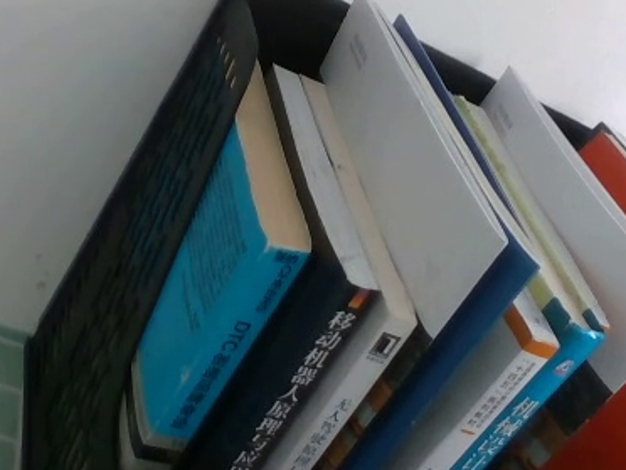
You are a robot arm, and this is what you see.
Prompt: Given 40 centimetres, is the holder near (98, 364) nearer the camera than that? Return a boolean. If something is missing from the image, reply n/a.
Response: false

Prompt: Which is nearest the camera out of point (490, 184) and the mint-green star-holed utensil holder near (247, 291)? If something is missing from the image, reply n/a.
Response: n/a

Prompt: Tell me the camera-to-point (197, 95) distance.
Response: It's roughly 53.6 centimetres from the lens.

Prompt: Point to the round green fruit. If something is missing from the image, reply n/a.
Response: n/a

